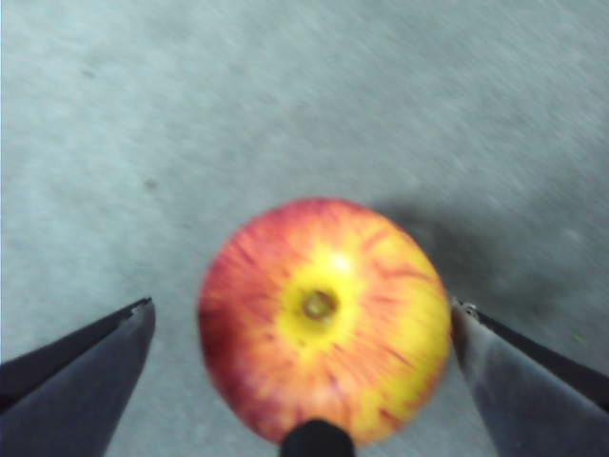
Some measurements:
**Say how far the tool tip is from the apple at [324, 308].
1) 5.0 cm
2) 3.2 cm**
2)

